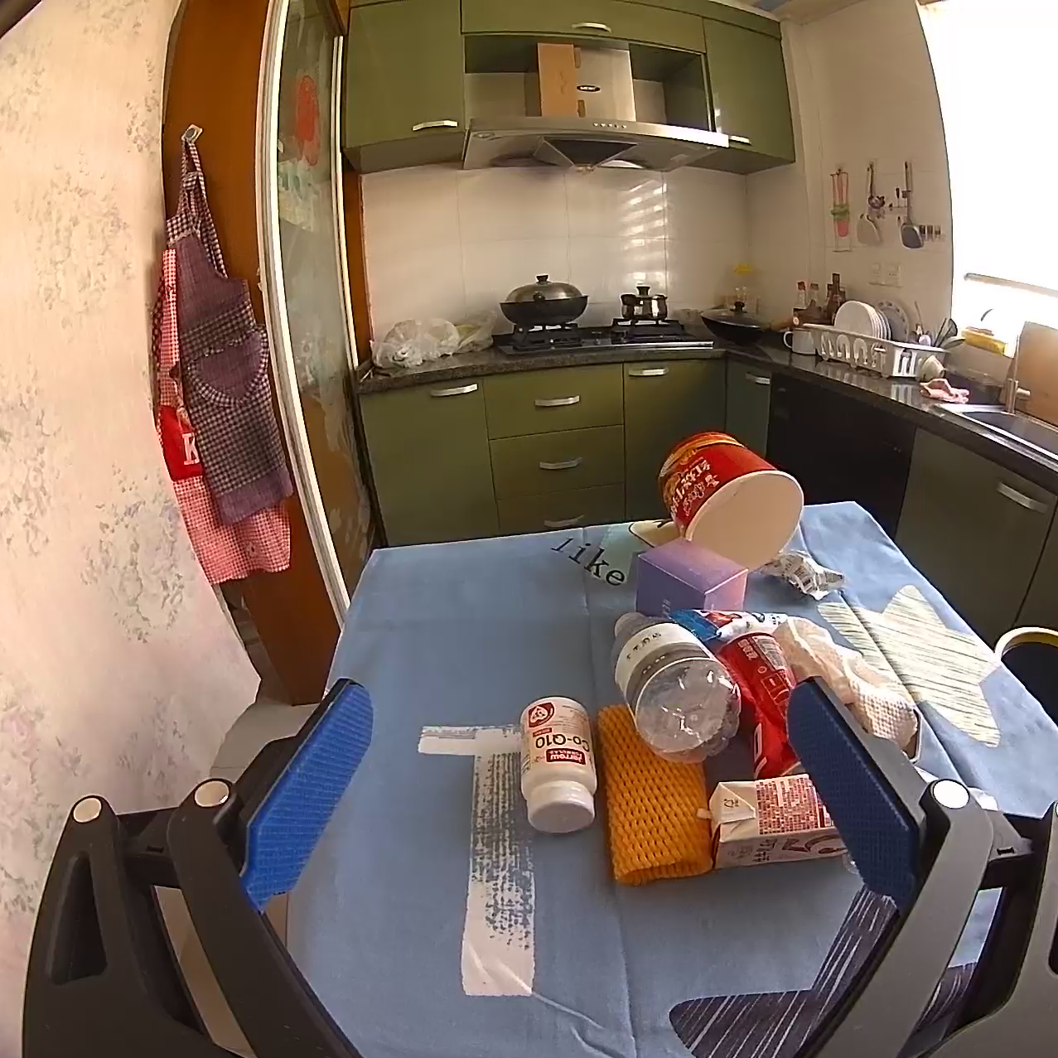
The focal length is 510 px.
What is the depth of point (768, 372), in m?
1.46
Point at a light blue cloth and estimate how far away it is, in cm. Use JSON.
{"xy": [459, 634], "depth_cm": 46.2}
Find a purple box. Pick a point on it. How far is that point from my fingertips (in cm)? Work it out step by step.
Where the fingertips would meet: at (570, 679), depth ≈ 13.1 cm
Purple box: at (680, 573), depth ≈ 40.1 cm
Ahead = object depth - fingertip depth = 40.1 - 13.1 = 27.0 cm
Right of the fingertips ≈ 8.7 cm
Down from the fingertips ≈ -1.3 cm
Straight-line distance = √(ahead² + right² + down²) = √(27.0² + 8.7² + (-1.3)²) = 28.4 cm
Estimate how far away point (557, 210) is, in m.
1.78
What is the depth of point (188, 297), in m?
0.73
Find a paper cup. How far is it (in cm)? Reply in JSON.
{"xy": [726, 499], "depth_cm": 45.4}
